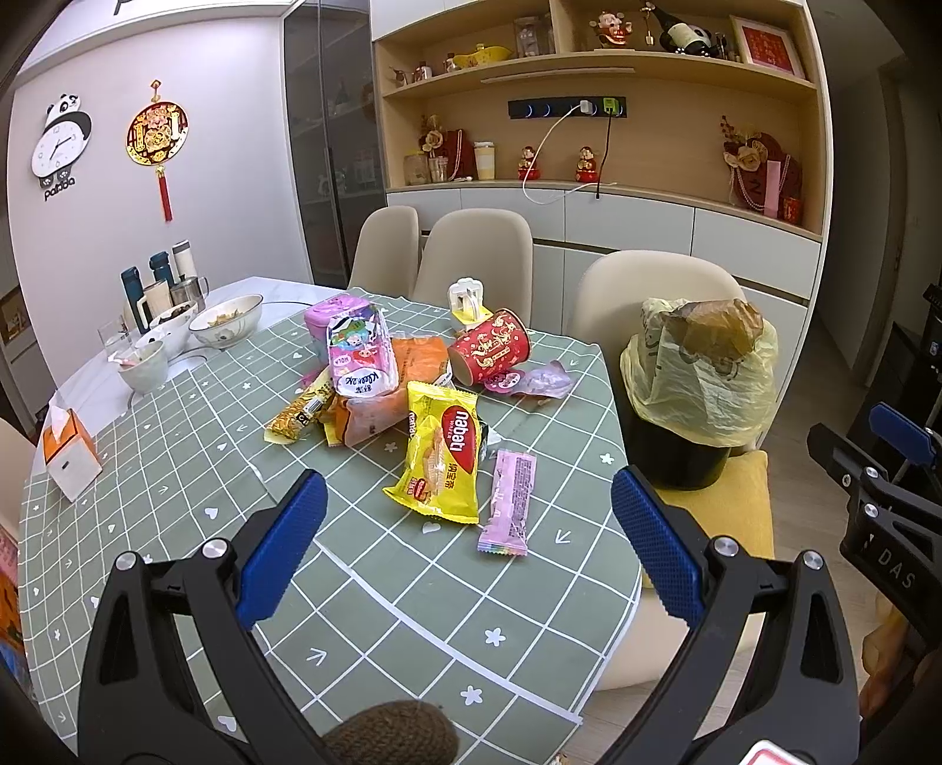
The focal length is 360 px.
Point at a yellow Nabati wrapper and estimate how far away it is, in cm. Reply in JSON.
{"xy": [438, 453], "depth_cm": 30.9}
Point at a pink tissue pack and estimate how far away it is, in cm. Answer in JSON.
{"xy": [356, 348], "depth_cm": 37.1}
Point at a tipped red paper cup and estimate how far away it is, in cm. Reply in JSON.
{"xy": [491, 348], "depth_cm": 40.6}
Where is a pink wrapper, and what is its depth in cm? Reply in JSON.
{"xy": [508, 501], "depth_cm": 28.0}
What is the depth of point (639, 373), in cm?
47.9
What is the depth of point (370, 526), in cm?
28.0
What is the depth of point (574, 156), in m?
1.178
